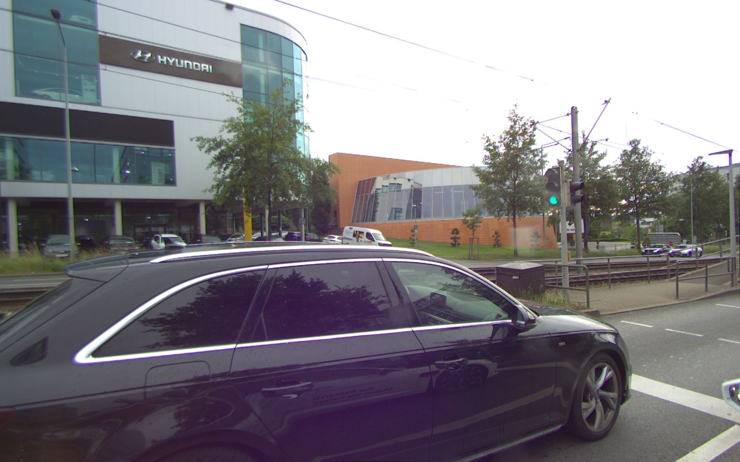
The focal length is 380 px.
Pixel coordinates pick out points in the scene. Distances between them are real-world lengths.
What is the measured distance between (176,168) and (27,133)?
926 cm

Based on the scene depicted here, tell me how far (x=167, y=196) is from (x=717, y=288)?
131 ft

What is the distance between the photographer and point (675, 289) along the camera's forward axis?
10.4m

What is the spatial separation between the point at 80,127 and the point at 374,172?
149ft

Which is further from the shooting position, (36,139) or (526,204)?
(526,204)

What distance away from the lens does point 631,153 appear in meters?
49.7

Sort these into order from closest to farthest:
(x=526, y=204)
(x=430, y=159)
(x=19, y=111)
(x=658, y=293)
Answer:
(x=658, y=293), (x=19, y=111), (x=526, y=204), (x=430, y=159)

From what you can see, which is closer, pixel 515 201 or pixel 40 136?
pixel 40 136

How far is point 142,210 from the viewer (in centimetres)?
4530

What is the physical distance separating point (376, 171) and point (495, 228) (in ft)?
86.5

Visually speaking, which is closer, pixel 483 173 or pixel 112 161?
pixel 112 161

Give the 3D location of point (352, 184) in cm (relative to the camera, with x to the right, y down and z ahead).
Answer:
(-343, -805, 6475)

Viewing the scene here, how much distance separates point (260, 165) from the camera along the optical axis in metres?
22.6

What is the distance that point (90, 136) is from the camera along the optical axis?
91.7 ft

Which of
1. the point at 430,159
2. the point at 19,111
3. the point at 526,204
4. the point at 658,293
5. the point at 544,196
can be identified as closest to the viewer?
the point at 544,196

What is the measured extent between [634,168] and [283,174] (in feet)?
152

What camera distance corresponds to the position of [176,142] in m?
31.1

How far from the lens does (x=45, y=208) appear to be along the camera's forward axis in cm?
3453

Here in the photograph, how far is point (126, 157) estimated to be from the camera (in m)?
29.2

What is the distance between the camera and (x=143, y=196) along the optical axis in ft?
117

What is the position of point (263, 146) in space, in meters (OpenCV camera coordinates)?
(-6.40, -4.91, 22.21)

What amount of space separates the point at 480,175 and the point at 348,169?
3071 cm

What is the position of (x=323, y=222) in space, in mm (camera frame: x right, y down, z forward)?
(-7983, -1807, 61496)
